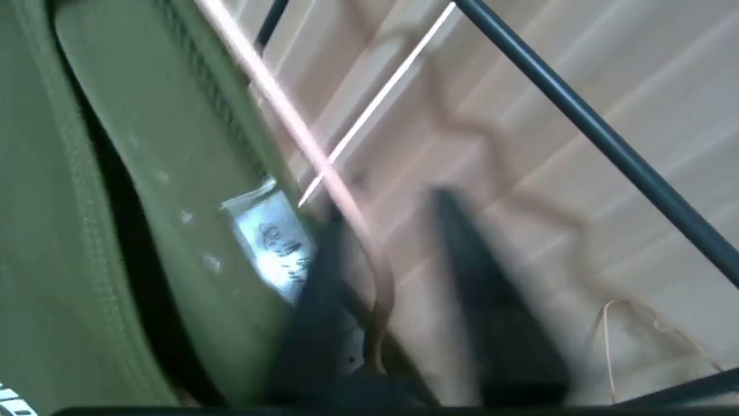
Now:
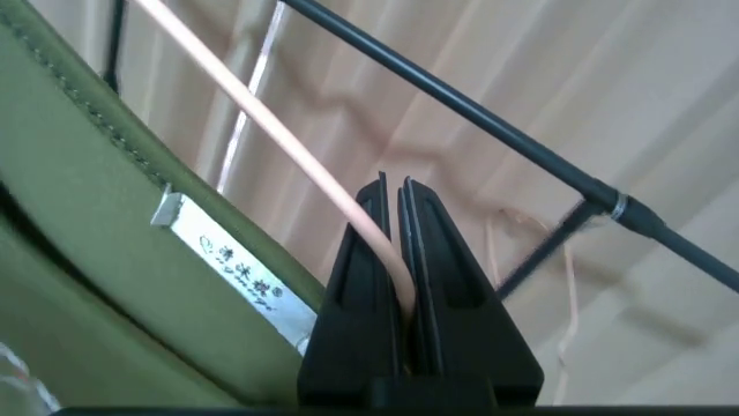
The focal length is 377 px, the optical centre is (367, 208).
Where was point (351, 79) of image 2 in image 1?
[505, 110]
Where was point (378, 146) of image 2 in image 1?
[500, 187]
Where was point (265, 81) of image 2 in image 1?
[402, 85]
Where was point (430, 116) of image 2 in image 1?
[576, 172]
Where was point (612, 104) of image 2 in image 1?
out of view
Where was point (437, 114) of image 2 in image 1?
[585, 173]
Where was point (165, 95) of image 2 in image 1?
[295, 71]
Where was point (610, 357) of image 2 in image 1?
out of view
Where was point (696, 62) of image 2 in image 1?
out of view
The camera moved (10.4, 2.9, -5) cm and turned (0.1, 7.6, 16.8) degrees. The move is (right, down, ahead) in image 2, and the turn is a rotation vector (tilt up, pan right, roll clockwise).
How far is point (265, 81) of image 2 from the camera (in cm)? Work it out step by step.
Match in image 1: (402, 85)
Lens distortion: small
Corrected for the turn = (402, 85) rotated by (-0.1, -7.6, -16.8) degrees = (316, 88)
Parallax in x = 316 - 265 = 51 px
Pixels from centre = 316 - 367 = -51 px
Depth = (focal length · move right - pixels from centre · move ahead) / parallax = (377 · 10.4 - (-51) · (-5)) / 51 = (3920.8 - 255) / 51 = 3665.8 / 51 = 71.9 cm
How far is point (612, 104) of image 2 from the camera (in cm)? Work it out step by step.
Match in image 1: out of view, so can't triangulate
Depth by eye ≈ 56.9 cm
